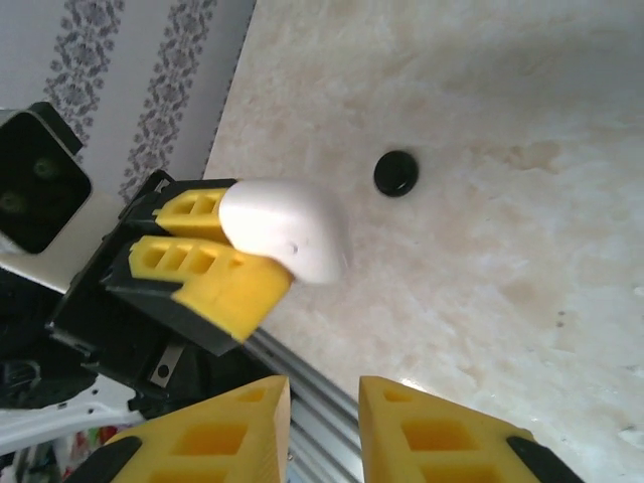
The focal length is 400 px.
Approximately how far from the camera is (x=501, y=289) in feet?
1.091

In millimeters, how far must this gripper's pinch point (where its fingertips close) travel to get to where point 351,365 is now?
345

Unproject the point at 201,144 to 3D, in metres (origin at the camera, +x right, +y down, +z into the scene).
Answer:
(-0.227, -0.191, 0.744)

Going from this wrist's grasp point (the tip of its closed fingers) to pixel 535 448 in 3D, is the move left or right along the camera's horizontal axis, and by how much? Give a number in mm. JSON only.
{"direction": "right", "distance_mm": 32}

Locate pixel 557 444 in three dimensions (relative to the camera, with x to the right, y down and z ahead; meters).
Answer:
(0.175, 0.147, 0.290)

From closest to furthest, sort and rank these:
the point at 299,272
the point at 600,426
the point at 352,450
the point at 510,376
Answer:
the point at 299,272 → the point at 600,426 → the point at 510,376 → the point at 352,450

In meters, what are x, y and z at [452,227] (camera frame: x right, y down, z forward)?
(0.122, -0.017, 0.370)

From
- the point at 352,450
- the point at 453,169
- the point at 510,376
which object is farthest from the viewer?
the point at 352,450

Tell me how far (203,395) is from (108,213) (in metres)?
0.327

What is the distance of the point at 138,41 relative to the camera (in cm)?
62.0

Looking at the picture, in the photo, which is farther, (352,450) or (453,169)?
(352,450)

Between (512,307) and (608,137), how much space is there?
14.9 centimetres

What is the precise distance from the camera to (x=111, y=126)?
0.630 m

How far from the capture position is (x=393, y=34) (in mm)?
449

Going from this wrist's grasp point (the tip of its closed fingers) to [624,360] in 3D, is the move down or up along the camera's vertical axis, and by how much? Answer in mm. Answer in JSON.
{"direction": "down", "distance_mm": 44}

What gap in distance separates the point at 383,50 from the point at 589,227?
29.6 centimetres

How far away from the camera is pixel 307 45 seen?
1.806 feet

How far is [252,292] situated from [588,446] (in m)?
0.284

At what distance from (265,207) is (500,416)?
0.967ft

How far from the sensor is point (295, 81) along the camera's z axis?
1.832 feet

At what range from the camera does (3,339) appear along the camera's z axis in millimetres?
210

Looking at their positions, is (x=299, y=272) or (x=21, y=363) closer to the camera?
(x=299, y=272)

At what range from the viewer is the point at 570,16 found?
327 mm

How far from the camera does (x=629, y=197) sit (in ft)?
0.927

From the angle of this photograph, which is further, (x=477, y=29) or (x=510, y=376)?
(x=477, y=29)

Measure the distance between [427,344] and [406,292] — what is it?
0.177ft

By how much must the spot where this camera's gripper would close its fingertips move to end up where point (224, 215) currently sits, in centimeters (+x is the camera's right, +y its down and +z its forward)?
(-3.4, -4.6, 4.2)
